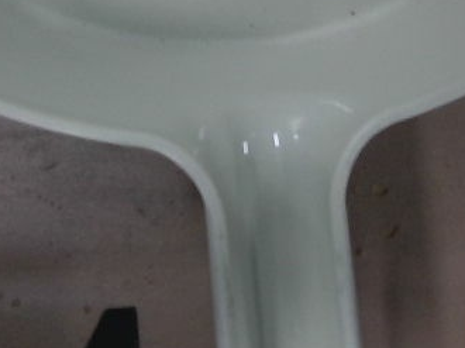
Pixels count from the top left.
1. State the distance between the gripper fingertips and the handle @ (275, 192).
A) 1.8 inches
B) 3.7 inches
A
